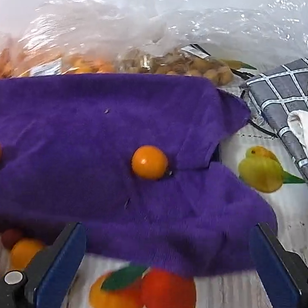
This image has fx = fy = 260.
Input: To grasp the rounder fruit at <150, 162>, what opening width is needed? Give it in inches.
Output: 1.4 inches.
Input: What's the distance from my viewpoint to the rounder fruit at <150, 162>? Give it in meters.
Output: 0.231 meters.
